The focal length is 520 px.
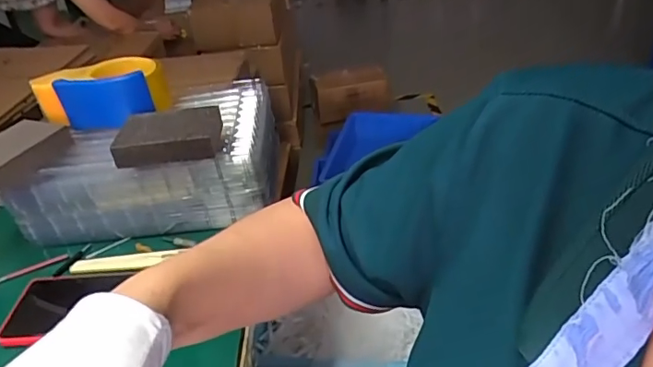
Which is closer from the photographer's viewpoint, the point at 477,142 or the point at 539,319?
the point at 539,319

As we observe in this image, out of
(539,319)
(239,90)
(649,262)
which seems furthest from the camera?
(239,90)

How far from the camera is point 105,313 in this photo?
235mm

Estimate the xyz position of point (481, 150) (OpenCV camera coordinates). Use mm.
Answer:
(76, -16, 254)

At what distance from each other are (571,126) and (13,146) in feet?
1.869

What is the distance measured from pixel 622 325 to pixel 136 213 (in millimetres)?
484

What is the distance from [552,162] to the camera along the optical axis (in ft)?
0.745

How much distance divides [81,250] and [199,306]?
350 mm

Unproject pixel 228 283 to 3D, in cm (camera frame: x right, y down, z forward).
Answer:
(-5.8, 5.9, 30.6)

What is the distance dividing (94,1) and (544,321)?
1.569 metres

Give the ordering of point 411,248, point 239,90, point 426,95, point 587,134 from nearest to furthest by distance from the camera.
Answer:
point 587,134 < point 411,248 < point 239,90 < point 426,95

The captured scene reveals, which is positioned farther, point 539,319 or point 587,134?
point 587,134

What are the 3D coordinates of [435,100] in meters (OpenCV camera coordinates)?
(0.507, -0.383, 2.392)

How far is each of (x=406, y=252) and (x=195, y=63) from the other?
1202 millimetres

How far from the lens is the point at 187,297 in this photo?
27.8 cm

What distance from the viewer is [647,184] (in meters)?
0.185

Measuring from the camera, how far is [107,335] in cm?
22.7

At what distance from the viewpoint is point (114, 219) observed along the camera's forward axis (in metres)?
0.559

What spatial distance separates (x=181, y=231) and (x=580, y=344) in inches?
18.56

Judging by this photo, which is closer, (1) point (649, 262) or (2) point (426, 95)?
(1) point (649, 262)

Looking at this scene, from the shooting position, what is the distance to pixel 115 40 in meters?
1.581

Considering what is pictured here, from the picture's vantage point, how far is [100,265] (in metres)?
0.543

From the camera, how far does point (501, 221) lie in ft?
0.779
